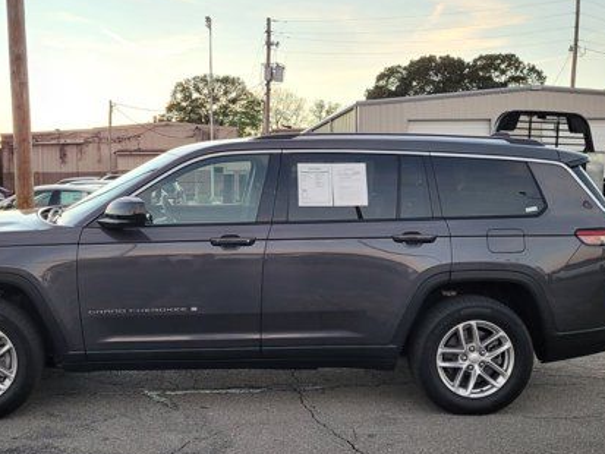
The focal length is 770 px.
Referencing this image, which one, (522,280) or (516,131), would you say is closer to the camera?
(522,280)

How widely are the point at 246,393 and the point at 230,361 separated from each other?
2.39 ft

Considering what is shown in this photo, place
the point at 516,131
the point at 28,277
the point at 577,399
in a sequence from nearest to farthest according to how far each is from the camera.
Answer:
the point at 28,277 → the point at 577,399 → the point at 516,131

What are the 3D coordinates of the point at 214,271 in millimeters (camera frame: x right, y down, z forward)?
(-571, 290, 4985)

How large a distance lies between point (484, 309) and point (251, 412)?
1719 millimetres

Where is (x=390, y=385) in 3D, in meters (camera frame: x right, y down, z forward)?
(0.68, 1.24, 6.02)

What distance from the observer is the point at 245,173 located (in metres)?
5.23

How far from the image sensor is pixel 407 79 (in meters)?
71.8

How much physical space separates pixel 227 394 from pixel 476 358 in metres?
1.81

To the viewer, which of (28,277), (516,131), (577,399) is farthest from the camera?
(516,131)

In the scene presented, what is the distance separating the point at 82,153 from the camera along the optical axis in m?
61.3

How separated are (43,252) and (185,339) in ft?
3.52

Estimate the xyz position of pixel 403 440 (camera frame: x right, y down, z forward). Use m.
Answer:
(0.62, 1.31, 4.76)

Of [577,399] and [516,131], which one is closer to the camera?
[577,399]

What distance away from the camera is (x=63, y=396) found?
218 inches

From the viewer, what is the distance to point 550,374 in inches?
256

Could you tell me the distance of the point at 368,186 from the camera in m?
5.29

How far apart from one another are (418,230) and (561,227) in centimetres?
99

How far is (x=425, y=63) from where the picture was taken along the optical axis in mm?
70632

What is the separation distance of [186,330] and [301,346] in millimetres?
763

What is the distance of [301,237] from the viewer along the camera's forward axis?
5090 mm

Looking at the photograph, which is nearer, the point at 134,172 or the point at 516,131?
the point at 134,172

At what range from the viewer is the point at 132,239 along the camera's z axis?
4.94 metres
